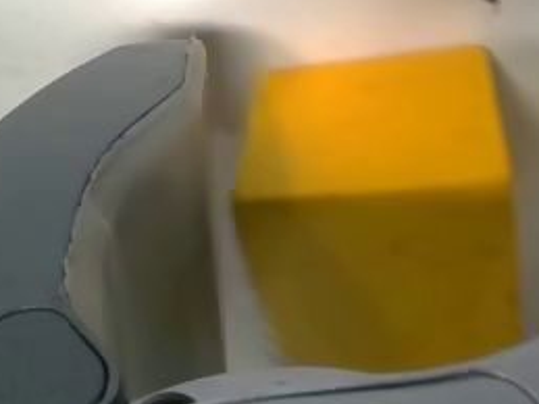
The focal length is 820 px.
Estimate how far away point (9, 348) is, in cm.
7.3
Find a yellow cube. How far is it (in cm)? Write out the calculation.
Location: (375, 217)
Edges: (239, 232), (510, 200)
Span in the image = √((510 - 239)² + (232 - 200)²) = 273 px
Actual span ≈ 3.8 cm
Depth = focal length × actual span / span in the image = 820 × 3.8 / 273 = 11.4 cm
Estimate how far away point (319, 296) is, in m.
0.122
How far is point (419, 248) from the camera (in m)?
0.115
